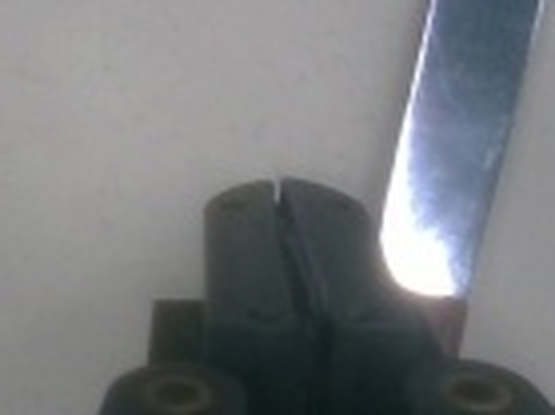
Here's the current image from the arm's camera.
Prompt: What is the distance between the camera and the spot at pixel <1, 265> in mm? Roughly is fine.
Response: about 117 mm

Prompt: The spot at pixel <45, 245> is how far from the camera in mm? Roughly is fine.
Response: about 118 mm

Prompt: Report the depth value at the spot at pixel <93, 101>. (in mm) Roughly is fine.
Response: about 122 mm

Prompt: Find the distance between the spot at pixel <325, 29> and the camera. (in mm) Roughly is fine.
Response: about 125 mm

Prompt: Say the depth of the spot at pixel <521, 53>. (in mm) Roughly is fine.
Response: about 126 mm

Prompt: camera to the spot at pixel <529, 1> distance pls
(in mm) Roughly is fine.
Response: about 127 mm

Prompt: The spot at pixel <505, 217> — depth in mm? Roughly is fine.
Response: about 123 mm

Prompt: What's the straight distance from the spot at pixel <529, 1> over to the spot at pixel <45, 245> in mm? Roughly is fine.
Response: about 77 mm

